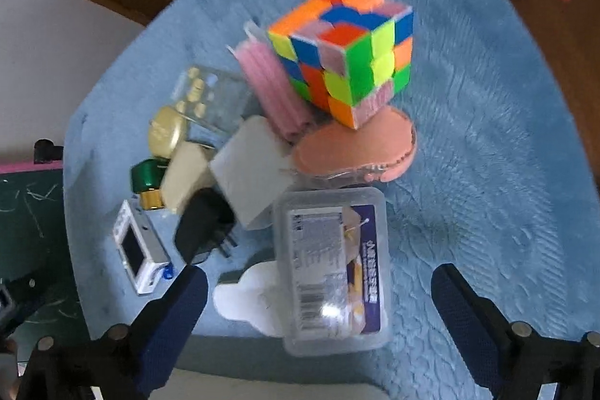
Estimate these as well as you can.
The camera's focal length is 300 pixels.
I'm wondering whether the label at (332, 243) is less wide than 9cm.
yes
Which has the larger distance to the camera, the colour puzzle cube at (343, 48) or the label at (332, 243)?
the label
